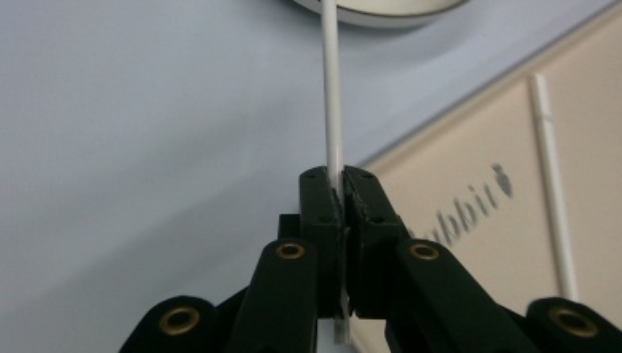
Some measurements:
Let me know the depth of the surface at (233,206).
Looks like 181mm.
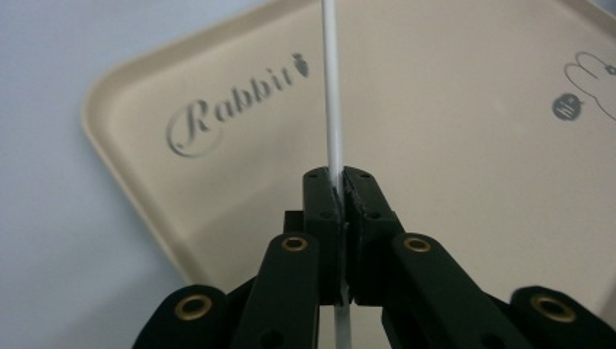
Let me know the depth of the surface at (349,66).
Looks like 215mm.
